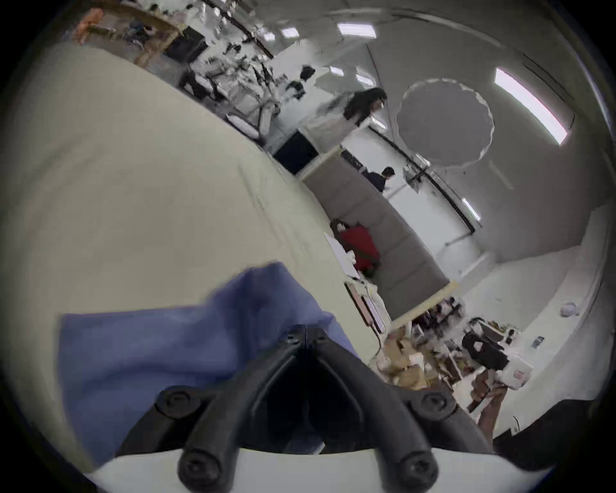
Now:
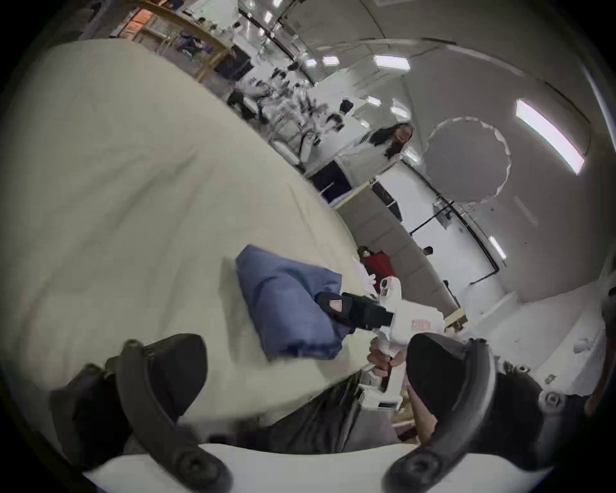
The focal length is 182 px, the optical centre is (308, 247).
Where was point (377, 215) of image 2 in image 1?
[349, 183]
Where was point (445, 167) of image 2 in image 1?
[421, 128]
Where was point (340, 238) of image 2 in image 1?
[309, 216]
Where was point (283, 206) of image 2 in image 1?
[218, 187]
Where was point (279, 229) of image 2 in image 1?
[203, 227]
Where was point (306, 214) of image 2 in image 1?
[258, 192]
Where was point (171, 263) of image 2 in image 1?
out of view
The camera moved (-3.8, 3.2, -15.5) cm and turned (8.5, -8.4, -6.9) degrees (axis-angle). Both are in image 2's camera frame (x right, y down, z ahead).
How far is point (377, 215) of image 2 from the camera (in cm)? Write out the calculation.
Match in image 1: (349, 183)
Lens distortion: small
With the camera's turn undone = (349, 183) rotated by (-8.5, 8.4, 6.9) degrees = (382, 217)
Disparity in x = 382 - 377 = 5 px, too small to triangulate
Depth ≈ 118.9 cm
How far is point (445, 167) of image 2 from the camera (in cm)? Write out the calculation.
Match in image 1: (421, 128)
Lens distortion: too large to triangulate
Depth ≈ 118.7 cm
